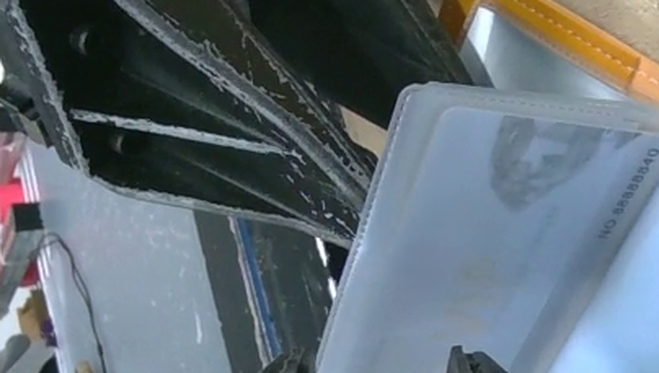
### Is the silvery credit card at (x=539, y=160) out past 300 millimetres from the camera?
no

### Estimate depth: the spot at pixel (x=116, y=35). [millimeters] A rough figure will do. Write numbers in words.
one hundred fifty-six millimetres

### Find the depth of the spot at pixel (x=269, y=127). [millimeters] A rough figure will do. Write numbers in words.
one hundred forty-six millimetres

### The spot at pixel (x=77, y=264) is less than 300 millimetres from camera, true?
no

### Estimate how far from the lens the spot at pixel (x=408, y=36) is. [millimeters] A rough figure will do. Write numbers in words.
one hundred sixty-two millimetres

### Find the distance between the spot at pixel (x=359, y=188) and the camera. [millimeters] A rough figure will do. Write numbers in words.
one hundred forty-five millimetres

